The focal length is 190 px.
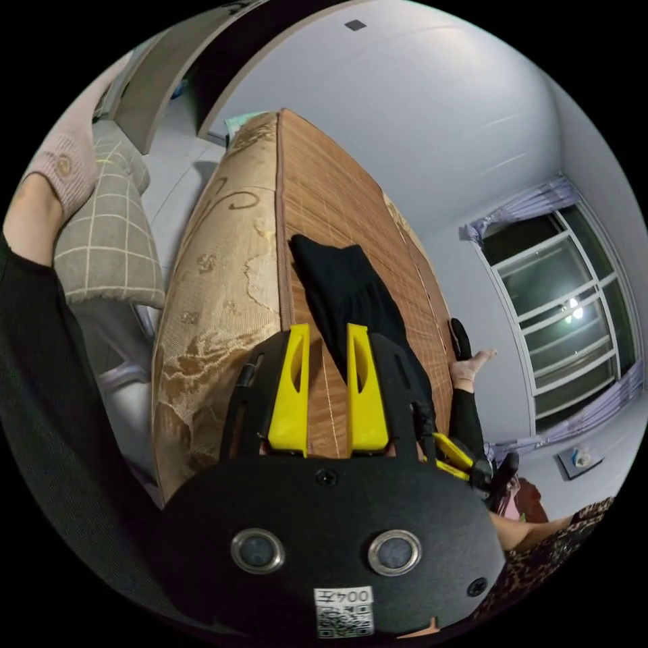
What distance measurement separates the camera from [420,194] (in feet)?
6.384

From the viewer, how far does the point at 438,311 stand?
3.727ft

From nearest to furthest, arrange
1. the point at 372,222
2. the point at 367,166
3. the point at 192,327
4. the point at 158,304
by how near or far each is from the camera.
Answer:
the point at 192,327
the point at 158,304
the point at 372,222
the point at 367,166

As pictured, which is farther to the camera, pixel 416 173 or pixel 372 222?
pixel 416 173

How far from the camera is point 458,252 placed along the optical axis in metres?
2.386

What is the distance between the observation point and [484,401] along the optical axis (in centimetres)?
193.0

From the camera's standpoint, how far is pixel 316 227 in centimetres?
35.9

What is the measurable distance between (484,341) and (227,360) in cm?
296.9

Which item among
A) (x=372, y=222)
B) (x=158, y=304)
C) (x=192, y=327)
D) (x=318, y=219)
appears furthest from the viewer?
(x=372, y=222)

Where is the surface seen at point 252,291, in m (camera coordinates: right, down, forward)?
(-0.087, -0.046, 0.215)

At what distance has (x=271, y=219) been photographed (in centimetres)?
27.1

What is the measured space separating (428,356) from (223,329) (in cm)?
68.4

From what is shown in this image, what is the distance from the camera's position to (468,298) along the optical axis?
7.464 ft

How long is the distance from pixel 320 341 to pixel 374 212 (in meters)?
0.847

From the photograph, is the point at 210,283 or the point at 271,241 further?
the point at 271,241

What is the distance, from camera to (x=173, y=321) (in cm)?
20.3

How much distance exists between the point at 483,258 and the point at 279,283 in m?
3.230

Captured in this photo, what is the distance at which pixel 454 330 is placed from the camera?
1.302 m

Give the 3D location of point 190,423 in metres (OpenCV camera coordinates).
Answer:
(-0.138, 0.096, 0.152)

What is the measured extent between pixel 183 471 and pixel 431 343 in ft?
2.823

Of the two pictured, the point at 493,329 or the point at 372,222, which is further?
the point at 493,329

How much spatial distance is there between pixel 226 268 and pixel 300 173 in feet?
1.254

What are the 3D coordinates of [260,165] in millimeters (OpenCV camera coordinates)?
(-145, -367, 317)
